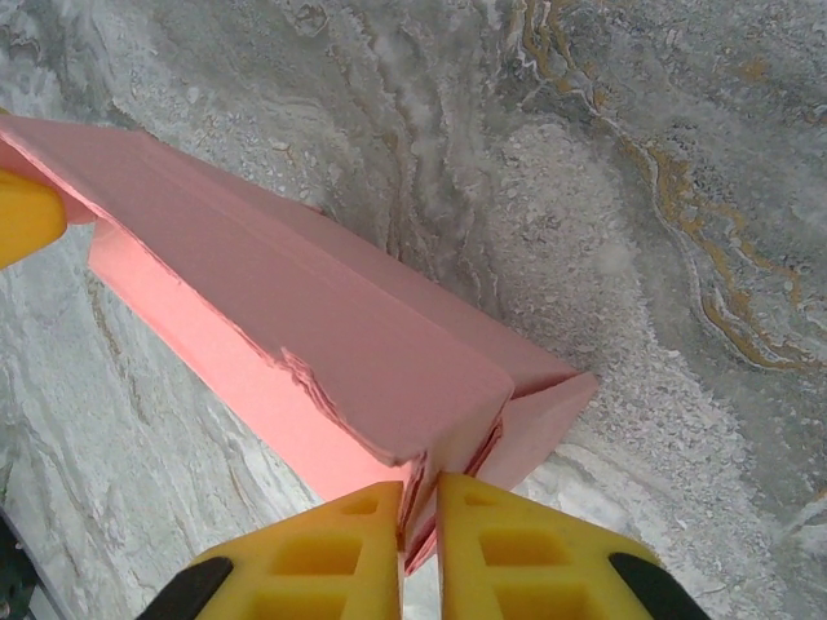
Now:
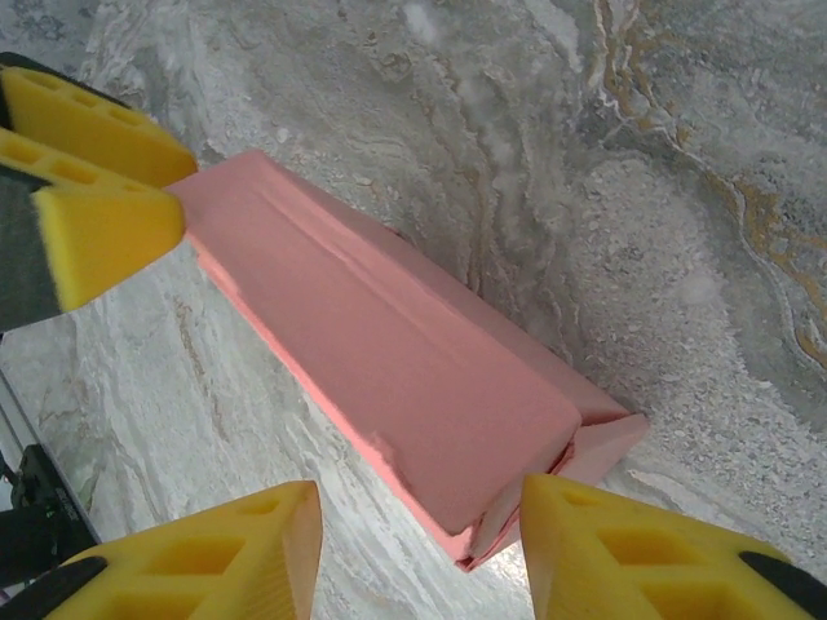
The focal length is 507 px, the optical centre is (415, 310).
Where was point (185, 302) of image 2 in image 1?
[96, 278]
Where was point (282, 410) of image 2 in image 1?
[202, 390]
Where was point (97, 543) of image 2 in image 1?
[14, 535]
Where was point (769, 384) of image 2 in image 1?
[677, 353]
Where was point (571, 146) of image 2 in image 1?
[490, 109]
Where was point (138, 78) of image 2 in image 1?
[31, 25]
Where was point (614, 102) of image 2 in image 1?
[532, 63]
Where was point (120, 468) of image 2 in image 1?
[36, 455]
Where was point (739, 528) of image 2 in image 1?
[644, 497]
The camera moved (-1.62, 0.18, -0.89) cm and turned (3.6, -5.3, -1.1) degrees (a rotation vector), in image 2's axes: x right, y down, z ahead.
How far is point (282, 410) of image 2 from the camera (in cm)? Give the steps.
Same point in image 1: (202, 390)
Lens distortion: small
With the camera's turn undone = (202, 390) rotated by (-3.6, 5.3, 1.1) degrees = (251, 416)
Shift in x = 251 - 282 = -31 px
Pixels from centre = 251 - 415 = -164 px
Depth = (focal length * move right - pixels from centre * move ahead) / shift = (507 * (-1.62) - (-164) * (-0.89)) / (-31) = (-821.34 - 145.96) / (-31) = -967.3 / (-31) = 31.2 cm
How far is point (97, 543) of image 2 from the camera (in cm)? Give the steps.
Same point in image 1: (14, 535)
Lens distortion: small
With the camera's turn undone = (14, 535) rotated by (-3.6, 5.3, 1.1) degrees = (71, 551)
Shift in x = 71 - 97 = -26 px
Pixels from centre = 71 - 415 = -344 px
Depth = (focal length * move right - pixels from centre * move ahead) / shift = (507 * (-1.62) - (-344) * (-0.89)) / (-26) = (-821.34 - 306.16) / (-26) = -1127.5 / (-26) = 43.4 cm
